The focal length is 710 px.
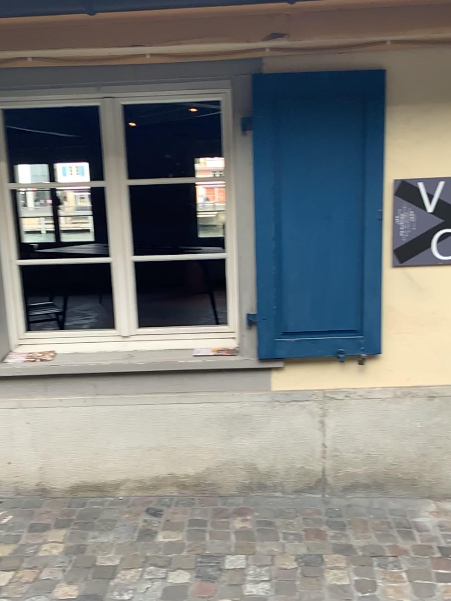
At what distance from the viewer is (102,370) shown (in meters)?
3.32

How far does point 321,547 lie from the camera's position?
9.55 ft

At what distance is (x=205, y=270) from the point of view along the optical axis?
352 cm

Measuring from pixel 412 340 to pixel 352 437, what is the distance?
1.77ft

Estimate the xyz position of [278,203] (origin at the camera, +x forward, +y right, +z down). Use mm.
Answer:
(3166, 236, -428)

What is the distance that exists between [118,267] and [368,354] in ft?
4.19

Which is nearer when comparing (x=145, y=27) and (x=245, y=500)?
(x=145, y=27)

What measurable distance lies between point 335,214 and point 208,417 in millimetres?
1111

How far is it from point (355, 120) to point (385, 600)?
77.7 inches

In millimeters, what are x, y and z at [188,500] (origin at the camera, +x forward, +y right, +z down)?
(3328, -176, 956)

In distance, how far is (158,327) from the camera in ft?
11.6

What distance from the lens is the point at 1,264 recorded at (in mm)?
3428

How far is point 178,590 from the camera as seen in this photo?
2611mm

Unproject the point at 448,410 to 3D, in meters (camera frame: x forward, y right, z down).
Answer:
(3.33, 1.06, 0.52)

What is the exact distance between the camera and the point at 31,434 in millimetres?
3343

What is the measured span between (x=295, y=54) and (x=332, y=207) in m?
0.67

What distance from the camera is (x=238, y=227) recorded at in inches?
126

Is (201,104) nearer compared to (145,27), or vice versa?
(145,27)

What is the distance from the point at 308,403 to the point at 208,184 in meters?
1.15

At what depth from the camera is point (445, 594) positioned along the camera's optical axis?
2580 mm
